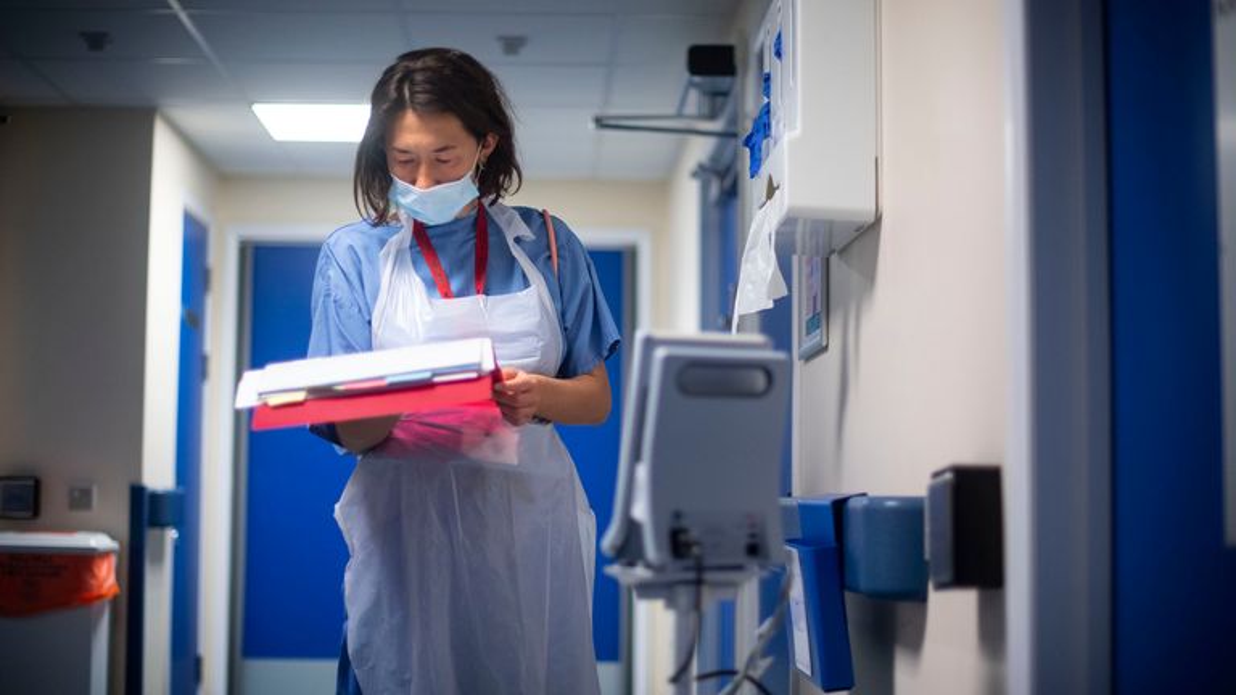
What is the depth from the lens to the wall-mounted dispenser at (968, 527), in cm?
148.6
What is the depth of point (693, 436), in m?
1.290
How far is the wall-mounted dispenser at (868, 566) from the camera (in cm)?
185.6
